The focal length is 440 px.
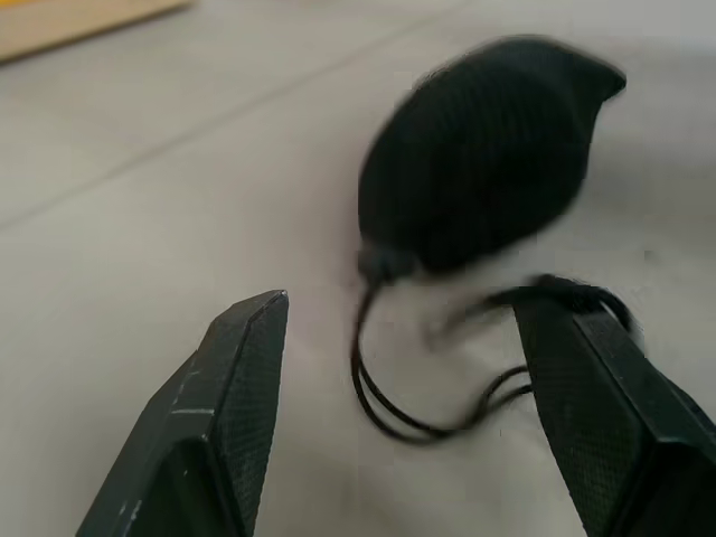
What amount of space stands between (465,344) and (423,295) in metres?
0.020

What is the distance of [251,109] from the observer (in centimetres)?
22.9

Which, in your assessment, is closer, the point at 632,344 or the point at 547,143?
the point at 632,344

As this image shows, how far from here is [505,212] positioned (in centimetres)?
13.0

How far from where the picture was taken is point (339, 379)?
11.6cm

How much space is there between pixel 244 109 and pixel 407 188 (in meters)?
0.143

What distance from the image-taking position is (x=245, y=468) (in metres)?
0.068

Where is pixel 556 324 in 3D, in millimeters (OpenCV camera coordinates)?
(35, 10, 79)

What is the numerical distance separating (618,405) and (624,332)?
0.014 metres

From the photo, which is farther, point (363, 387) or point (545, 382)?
point (363, 387)

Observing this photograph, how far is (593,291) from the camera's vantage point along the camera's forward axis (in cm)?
8.1

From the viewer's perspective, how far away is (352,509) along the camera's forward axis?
0.092 meters

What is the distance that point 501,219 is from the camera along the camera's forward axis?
13.1 cm

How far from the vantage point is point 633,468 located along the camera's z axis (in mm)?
60

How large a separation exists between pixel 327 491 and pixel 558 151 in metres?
0.106

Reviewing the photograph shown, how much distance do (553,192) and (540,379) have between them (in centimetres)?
6.6

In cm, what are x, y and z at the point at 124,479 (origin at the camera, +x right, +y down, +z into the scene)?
(-2.9, 2.6, 5.5)

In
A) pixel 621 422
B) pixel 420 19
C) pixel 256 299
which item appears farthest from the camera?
pixel 420 19

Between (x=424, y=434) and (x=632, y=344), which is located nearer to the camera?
(x=632, y=344)

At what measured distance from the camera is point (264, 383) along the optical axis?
0.259ft

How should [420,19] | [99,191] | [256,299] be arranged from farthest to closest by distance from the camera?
[420,19]
[99,191]
[256,299]

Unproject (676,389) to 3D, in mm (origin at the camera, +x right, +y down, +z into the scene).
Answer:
(45, 17, 62)

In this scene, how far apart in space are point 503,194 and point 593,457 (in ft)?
0.255
